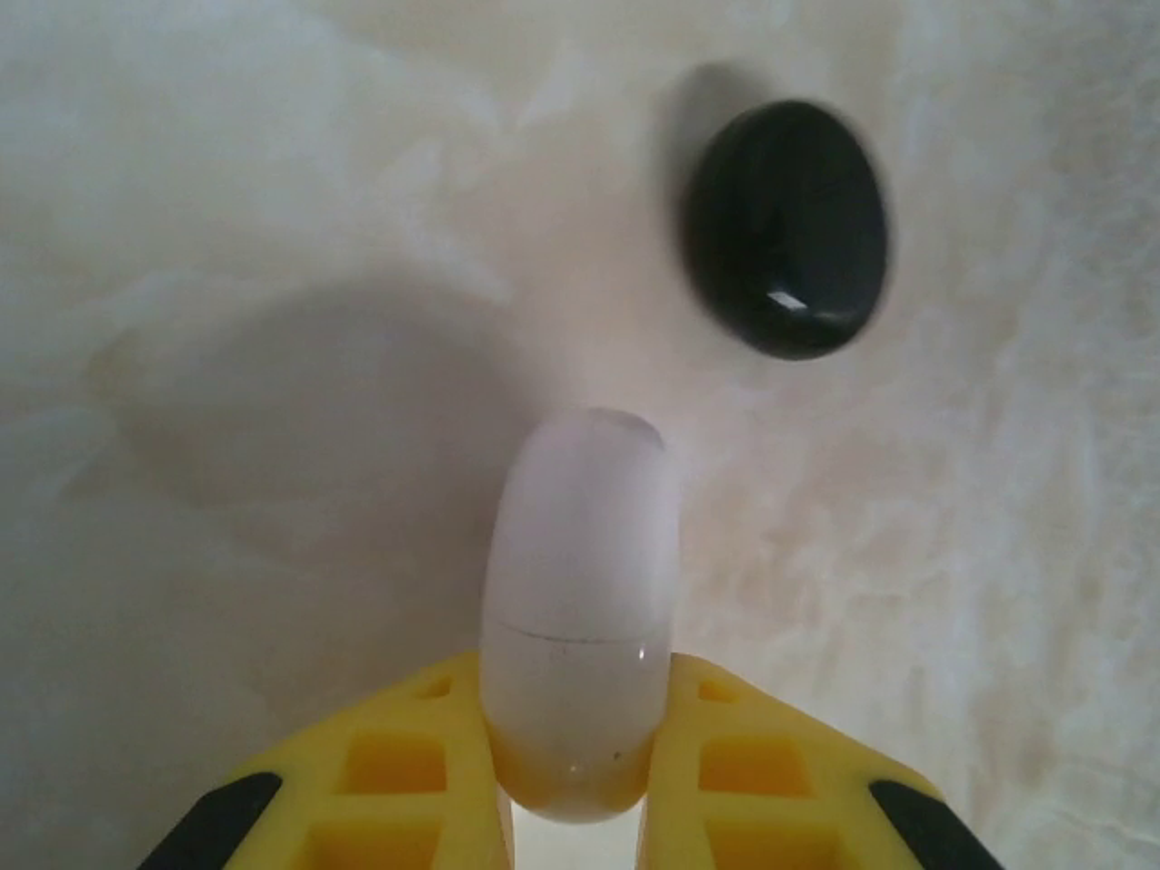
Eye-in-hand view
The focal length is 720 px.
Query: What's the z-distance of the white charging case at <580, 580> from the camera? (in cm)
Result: 6.9 cm
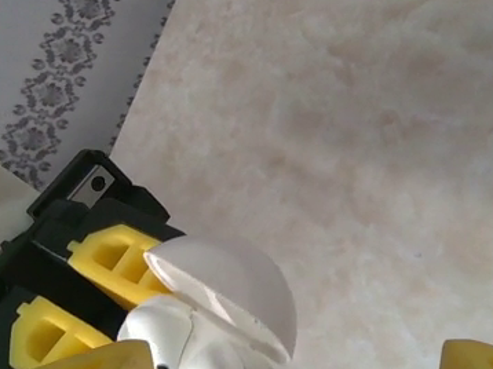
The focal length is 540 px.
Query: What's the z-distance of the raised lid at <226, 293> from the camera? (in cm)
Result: 12.0 cm
